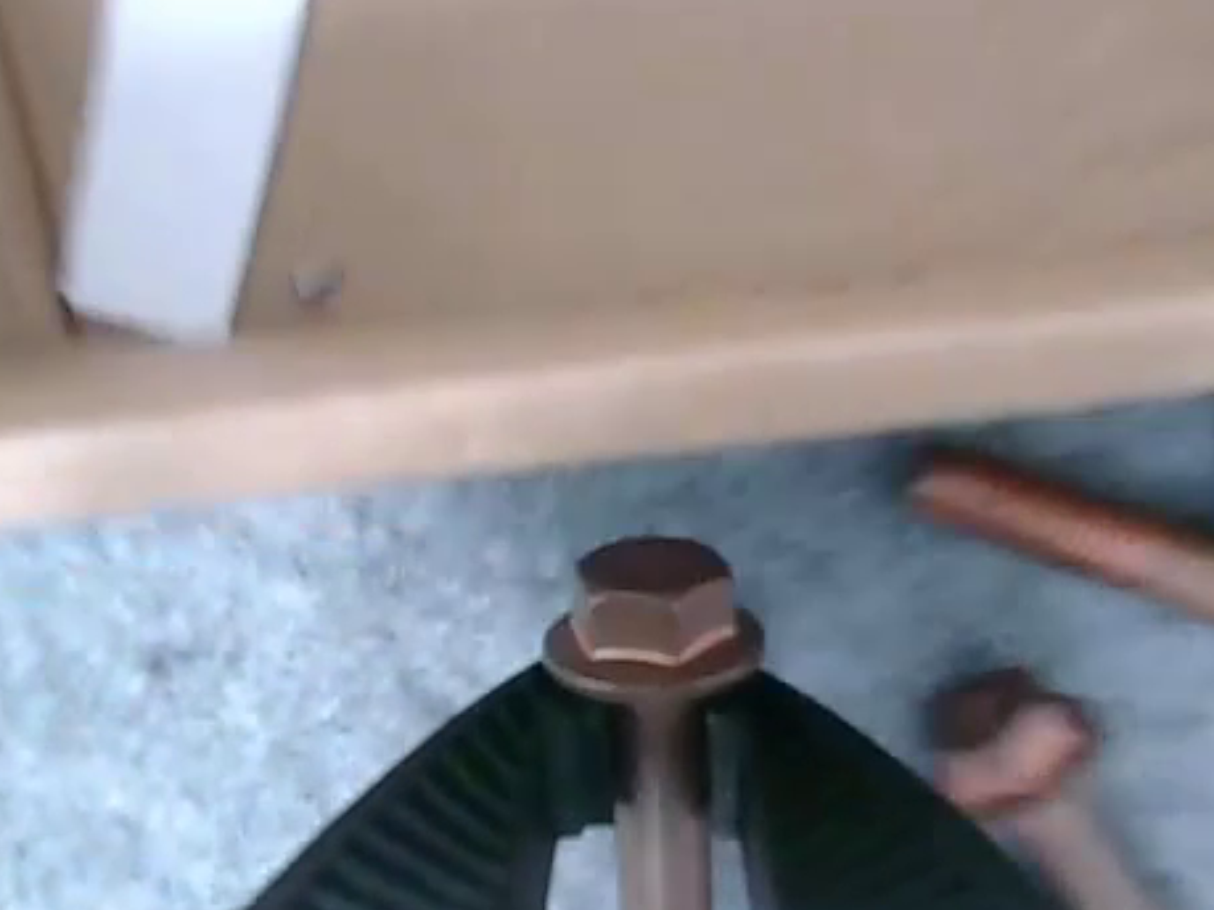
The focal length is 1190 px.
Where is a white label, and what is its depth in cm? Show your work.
Pixel: (194, 83)
Opposite edges: (88, 69), (287, 100)
Span in pixels = sqrt((287 - 88)^2 + (100 - 69)^2) = 201 px
Actual span ≈ 2.1 cm
Distance from the camera = focal length * actual span / span in pixels = 1190 * 2.1 / 201 = 12.4 cm
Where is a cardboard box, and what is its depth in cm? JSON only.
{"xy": [667, 387], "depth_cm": 6.6}
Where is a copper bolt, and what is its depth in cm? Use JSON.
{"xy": [651, 622], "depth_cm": 10.8}
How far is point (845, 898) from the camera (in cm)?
9.1
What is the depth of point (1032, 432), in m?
0.135
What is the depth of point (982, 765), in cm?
12.8
